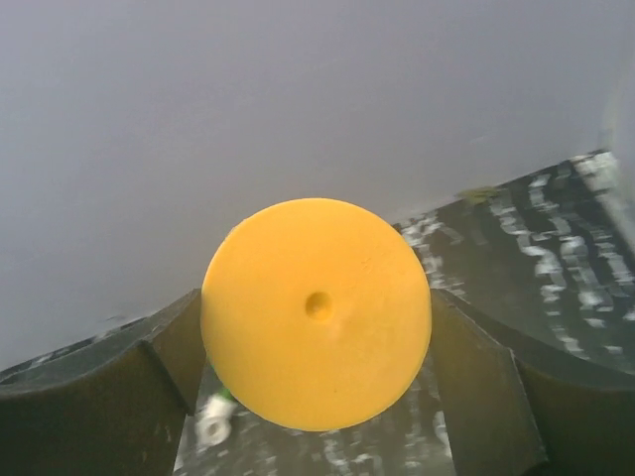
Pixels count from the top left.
> Which is nearer to the camera, would you say: the surface at (205, 422) or the surface at (42, 339)?
surface at (205, 422)
> Which is nearer to the camera, would you say: the surface at (344, 409) or the surface at (153, 341)?
surface at (153, 341)
> Which is nearer to the camera, would you say: the surface at (576, 172) or the surface at (166, 86)?
surface at (166, 86)
> Depth of the surface at (284, 221) from the viewer (centimeters)? Leave out the unit.
14.1
